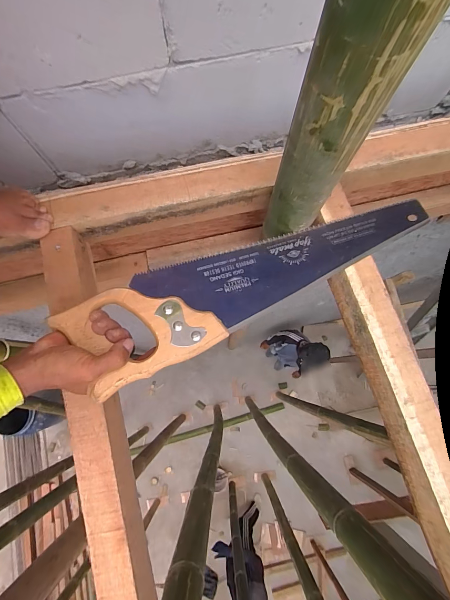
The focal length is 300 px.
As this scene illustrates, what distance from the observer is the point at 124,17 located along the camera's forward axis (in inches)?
15.25

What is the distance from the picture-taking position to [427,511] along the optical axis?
0.38m

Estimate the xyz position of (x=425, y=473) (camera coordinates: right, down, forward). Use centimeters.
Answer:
(24.7, 21.4, 36.6)

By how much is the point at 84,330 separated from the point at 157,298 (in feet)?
0.30

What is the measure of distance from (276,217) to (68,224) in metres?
0.31

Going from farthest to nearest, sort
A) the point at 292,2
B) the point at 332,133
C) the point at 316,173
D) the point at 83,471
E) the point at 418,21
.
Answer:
the point at 292,2
the point at 83,471
the point at 316,173
the point at 332,133
the point at 418,21

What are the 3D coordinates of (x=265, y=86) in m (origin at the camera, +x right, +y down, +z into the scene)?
(0.072, -0.384, 0.535)

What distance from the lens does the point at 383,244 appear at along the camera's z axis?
441 millimetres

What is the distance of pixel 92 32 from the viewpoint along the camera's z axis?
1.288 feet

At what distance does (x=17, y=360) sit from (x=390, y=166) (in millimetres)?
596

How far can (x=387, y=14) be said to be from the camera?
0.17m

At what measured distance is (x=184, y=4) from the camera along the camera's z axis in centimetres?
39.3

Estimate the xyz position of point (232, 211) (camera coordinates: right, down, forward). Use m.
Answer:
(0.013, -0.152, 0.511)

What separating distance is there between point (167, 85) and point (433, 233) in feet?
3.78

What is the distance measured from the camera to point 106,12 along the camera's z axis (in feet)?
1.24

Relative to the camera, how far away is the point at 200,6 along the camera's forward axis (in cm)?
39.8

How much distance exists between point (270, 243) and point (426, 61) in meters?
0.52

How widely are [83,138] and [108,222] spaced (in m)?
0.21

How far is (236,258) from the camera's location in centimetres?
41.5

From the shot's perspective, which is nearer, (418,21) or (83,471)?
(418,21)

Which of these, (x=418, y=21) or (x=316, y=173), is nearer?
(x=418, y=21)

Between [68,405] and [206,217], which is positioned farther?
[206,217]

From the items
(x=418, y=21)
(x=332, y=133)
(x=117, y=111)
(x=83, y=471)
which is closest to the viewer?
(x=418, y=21)
